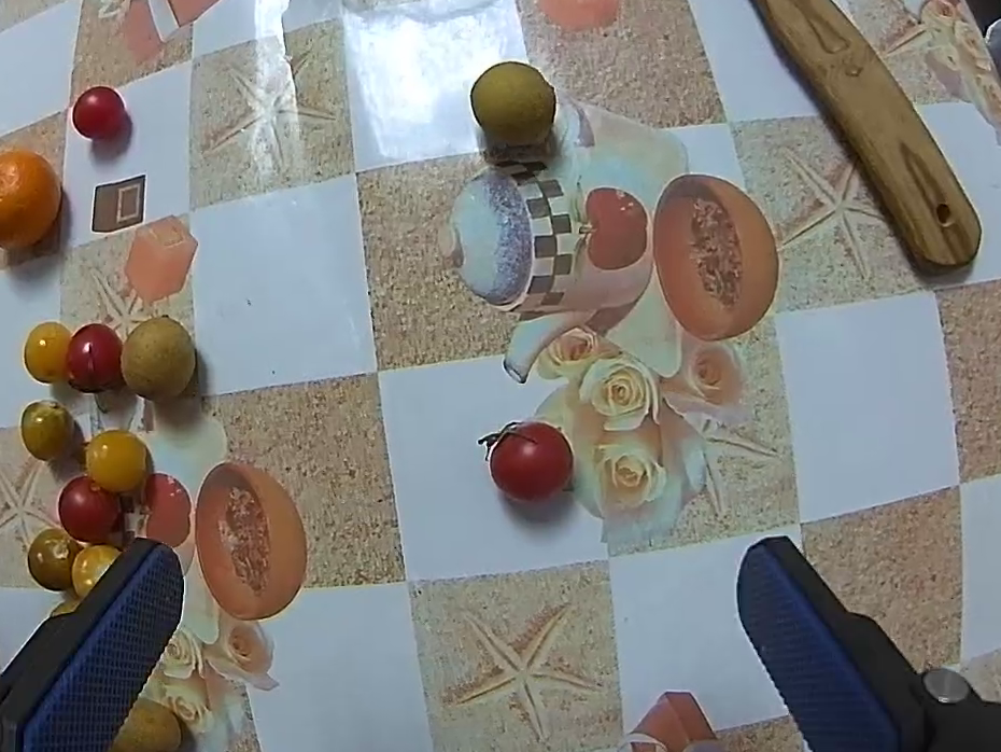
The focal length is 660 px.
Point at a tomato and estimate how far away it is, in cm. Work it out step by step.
Pixel: (530, 459)
Endpoints: (490, 471), (570, 450)
Span in pixels = sqrt((570 - 490)**2 + (471 - 450)**2) = 83 px
True span ~ 2.3 cm
Depth = focal length * true span / span in pixels = 660 * 2.3 / 83 = 18.3 cm
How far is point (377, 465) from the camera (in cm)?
20.3
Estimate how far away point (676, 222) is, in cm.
19.8
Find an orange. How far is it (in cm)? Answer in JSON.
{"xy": [16, 192], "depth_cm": 20.2}
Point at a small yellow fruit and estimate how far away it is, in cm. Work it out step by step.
Pixel: (512, 99)
Endpoints: (470, 103), (554, 103)
Span in pixels = 554 - 470 = 84 px
True span ~ 2.5 cm
Depth = focal length * true span / span in pixels = 660 * 2.5 / 84 = 19.6 cm
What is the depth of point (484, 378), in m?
0.201
